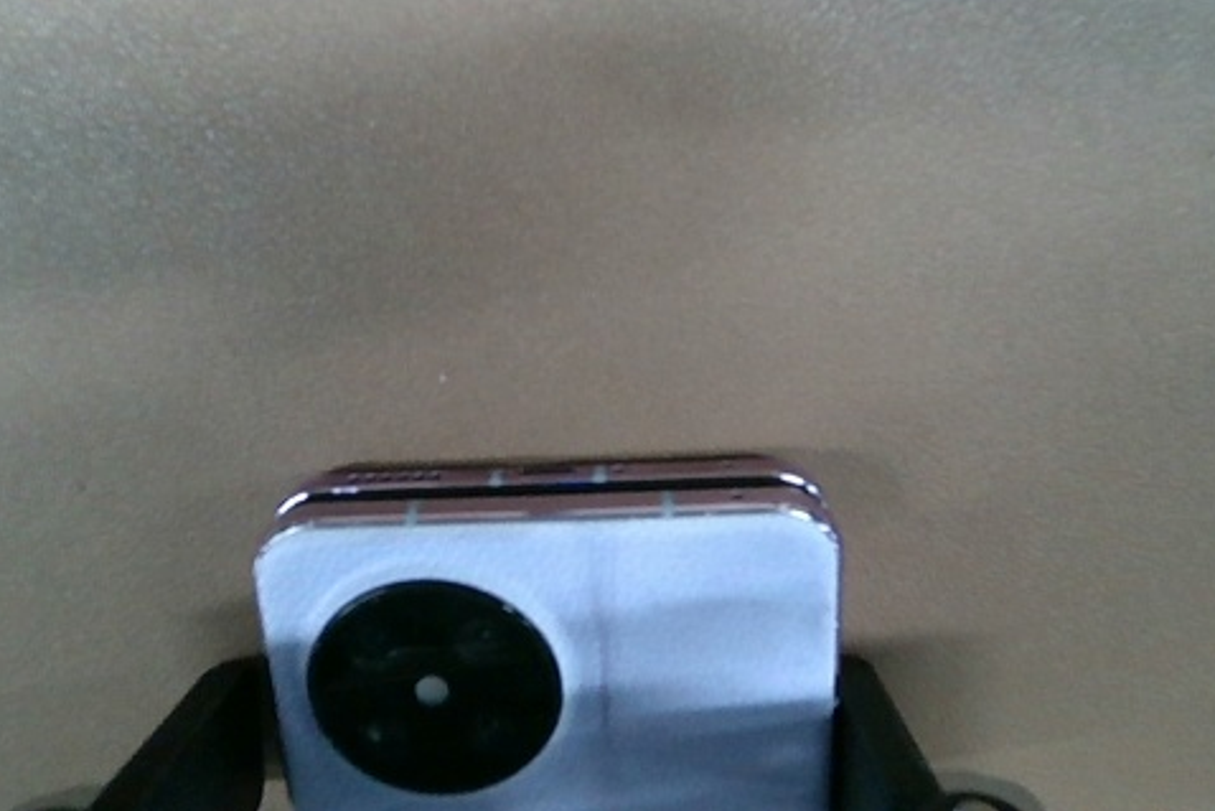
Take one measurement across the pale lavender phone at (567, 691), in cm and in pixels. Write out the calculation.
Physical size ≈ 7.1 cm
Opposite edges: (278, 691), (832, 691)
Size in the image = 832 - 278 = 554 px
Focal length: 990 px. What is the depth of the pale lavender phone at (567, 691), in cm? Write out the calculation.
Depth = focal length · physical size / size in the image = 990 · 7.1 / 554 = 12.7 cm
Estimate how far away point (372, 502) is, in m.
0.12
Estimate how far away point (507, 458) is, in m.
0.13
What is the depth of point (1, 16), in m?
0.12
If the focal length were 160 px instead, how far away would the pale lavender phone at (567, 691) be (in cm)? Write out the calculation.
Depth = focal length · physical size / size in the image = 160 · 7.1 / 554 = 2.1 cm
